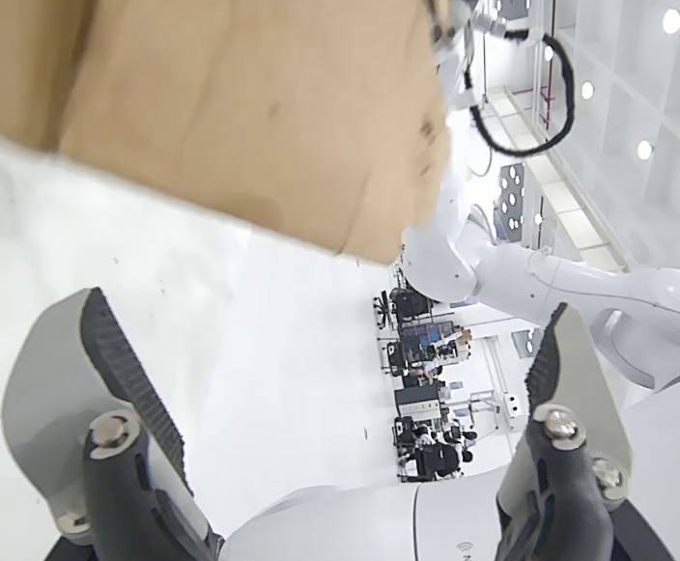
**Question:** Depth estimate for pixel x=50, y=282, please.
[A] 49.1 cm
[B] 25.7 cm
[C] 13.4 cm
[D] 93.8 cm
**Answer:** B

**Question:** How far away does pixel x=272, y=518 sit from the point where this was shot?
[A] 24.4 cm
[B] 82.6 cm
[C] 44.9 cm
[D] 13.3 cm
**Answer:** C

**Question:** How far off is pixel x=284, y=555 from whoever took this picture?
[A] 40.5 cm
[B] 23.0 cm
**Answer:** A

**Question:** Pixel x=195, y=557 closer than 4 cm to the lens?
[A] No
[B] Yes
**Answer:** A

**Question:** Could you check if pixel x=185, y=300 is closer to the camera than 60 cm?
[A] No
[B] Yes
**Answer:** B

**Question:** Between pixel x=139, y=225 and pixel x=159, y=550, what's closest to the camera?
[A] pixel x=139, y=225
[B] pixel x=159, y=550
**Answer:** B

